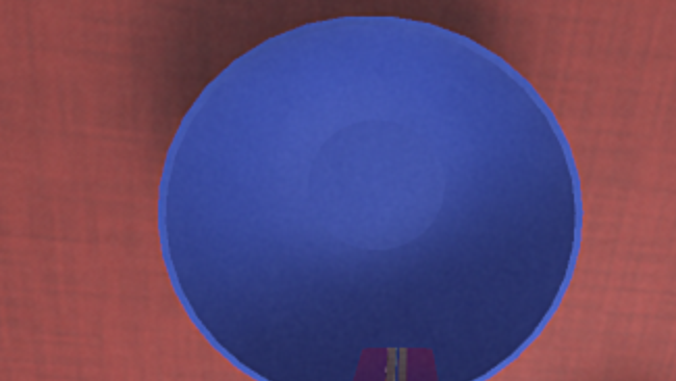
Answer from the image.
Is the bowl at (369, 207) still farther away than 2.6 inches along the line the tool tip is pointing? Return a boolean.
true
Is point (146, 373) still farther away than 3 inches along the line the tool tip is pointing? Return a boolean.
true
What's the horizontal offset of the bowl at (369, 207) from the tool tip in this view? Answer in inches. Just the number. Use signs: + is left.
+0.7
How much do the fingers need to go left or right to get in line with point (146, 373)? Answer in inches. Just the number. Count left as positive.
+5.5
